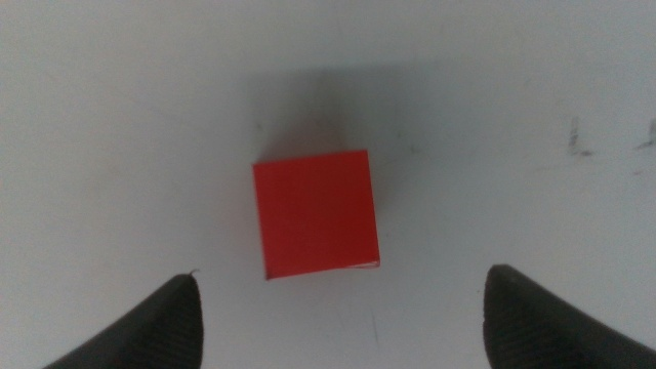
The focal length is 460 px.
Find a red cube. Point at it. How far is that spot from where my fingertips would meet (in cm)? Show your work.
Where the fingertips would meet: at (347, 298), depth ≈ 11.9 cm
Red cube: at (316, 214), depth ≈ 19.4 cm
Ahead = object depth - fingertip depth = 19.4 - 11.9 = 7.5 cm
Right of the fingertips ≈ -1.1 cm
Down from the fingertips ≈ -1.7 cm
Total distance = √(ahead² + right² + down²) = √(7.5² + (-1.1)² + (-1.7)²) = 7.8 cm
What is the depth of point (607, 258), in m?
0.263
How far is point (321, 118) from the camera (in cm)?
24.0
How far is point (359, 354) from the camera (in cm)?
25.1
